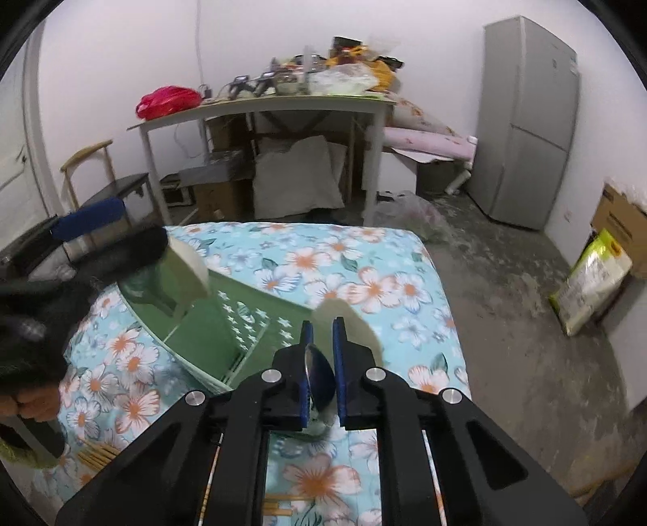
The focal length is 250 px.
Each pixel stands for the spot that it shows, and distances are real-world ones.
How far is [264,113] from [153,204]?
1037 mm

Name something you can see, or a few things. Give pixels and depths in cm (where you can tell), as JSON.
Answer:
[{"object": "metal spoon", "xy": [320, 372]}, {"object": "basket", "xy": [202, 324], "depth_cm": 18.6}, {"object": "paddle", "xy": [190, 271]}, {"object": "cloth", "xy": [364, 259], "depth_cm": 36.3}]

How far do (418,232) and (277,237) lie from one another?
3.532ft

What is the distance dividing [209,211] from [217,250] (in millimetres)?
1052

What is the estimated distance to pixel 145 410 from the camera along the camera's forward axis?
0.19m

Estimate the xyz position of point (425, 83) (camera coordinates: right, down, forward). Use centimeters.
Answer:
(84.1, -147.6, 146.2)

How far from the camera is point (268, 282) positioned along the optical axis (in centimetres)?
33.4

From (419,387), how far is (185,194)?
186.8cm

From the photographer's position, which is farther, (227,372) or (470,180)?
(470,180)

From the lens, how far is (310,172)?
139.6cm

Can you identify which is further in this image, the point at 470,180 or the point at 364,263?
the point at 470,180

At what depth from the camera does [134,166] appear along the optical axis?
130.3cm

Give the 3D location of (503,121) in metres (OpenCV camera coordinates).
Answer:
(1.281, -1.022, 1.167)

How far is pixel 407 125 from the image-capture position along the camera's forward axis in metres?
1.58

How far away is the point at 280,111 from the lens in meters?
1.60

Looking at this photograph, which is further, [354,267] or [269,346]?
[354,267]

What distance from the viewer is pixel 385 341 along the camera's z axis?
26.9 cm

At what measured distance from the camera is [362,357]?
0.09 m
